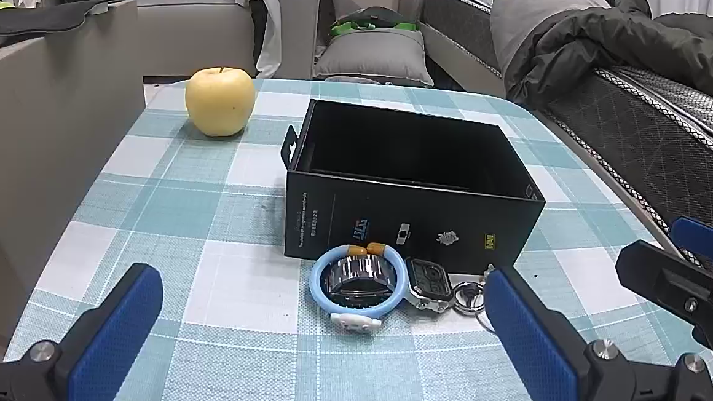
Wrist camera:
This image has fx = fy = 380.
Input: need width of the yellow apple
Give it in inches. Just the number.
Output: 2.8
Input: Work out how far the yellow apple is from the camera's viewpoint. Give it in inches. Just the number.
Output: 14.3
